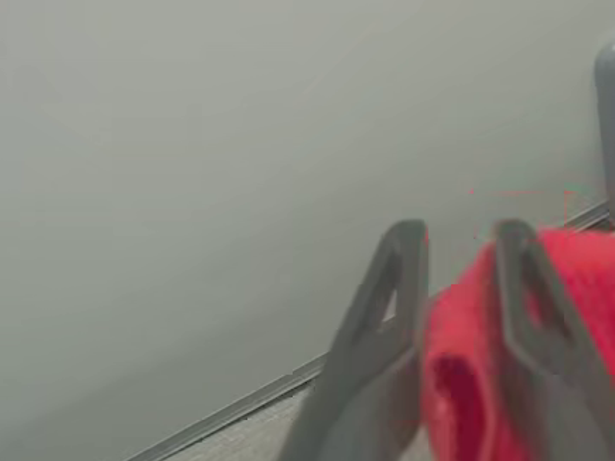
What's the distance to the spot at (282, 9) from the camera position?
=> 35.2 cm or so.
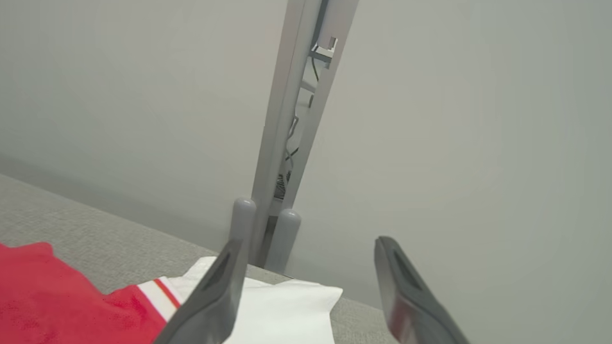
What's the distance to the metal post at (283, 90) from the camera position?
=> 42.0 cm or so.
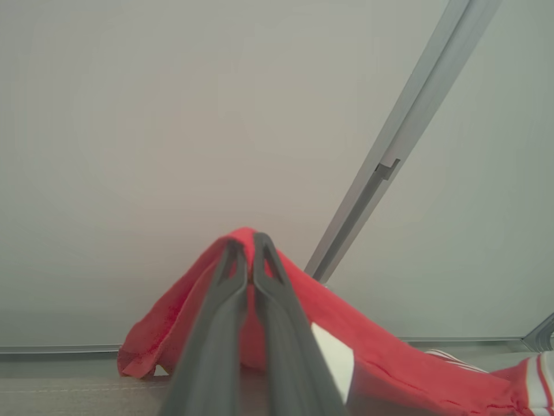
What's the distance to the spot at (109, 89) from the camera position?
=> 24.3 cm or so.
